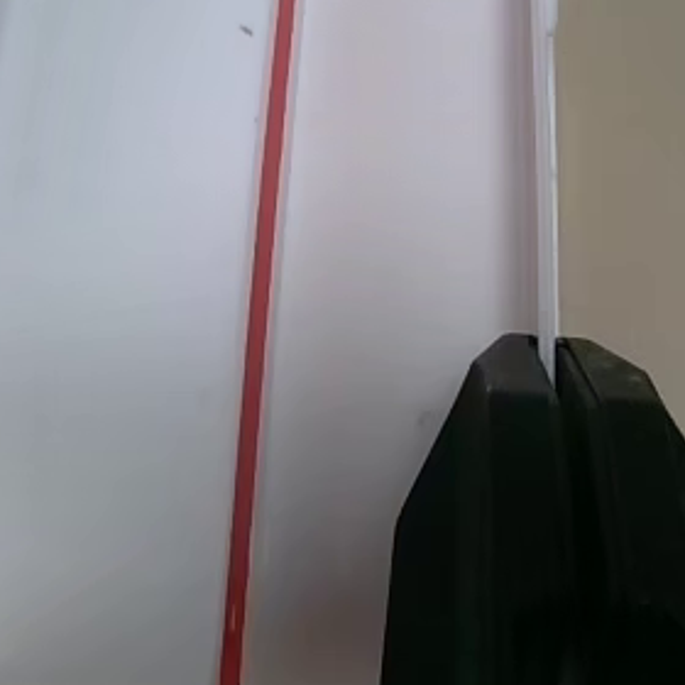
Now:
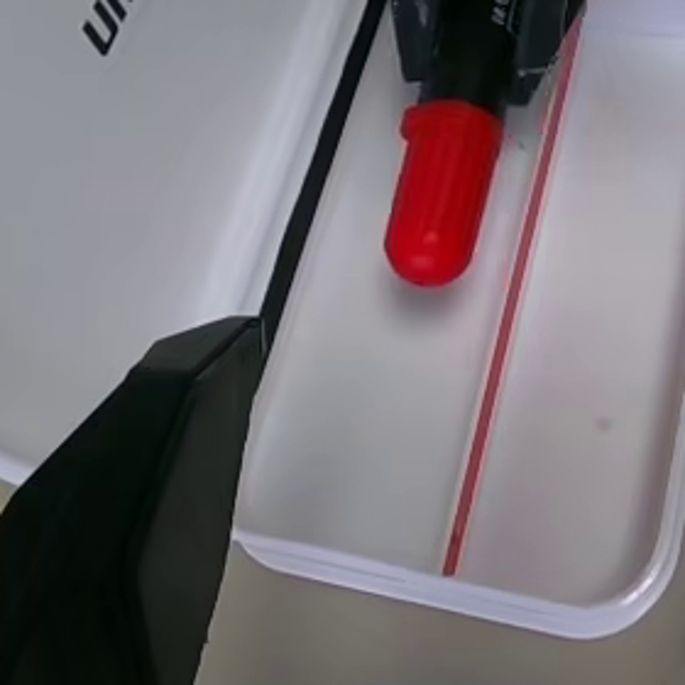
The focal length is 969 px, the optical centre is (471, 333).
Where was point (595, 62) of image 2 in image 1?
out of view
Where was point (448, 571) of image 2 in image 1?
out of view
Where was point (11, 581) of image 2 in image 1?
on the gripper
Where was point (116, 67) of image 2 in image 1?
out of view
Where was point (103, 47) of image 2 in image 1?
out of view
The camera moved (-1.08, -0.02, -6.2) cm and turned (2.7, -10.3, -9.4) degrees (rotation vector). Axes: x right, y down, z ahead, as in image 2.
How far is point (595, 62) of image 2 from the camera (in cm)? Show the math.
Same point in image 1: out of view, so can't triangulate
Estimated depth ≈ 21.8 cm
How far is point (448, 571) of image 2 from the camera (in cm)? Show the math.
Same point in image 1: out of view, so can't triangulate
Estimated depth ≈ 17.6 cm
